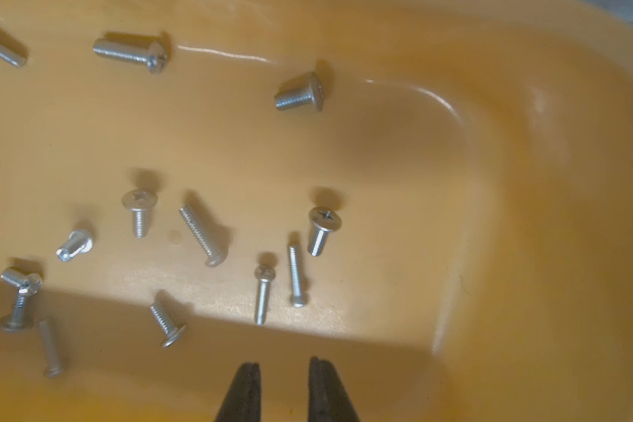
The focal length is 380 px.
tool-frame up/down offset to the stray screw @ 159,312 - down: 30mm
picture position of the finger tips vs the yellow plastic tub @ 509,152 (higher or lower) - lower
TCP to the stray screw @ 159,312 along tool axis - 48mm
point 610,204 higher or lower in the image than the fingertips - higher
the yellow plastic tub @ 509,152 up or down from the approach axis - up
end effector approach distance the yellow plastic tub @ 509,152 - 49mm
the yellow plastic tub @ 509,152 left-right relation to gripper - right
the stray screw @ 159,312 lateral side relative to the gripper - left
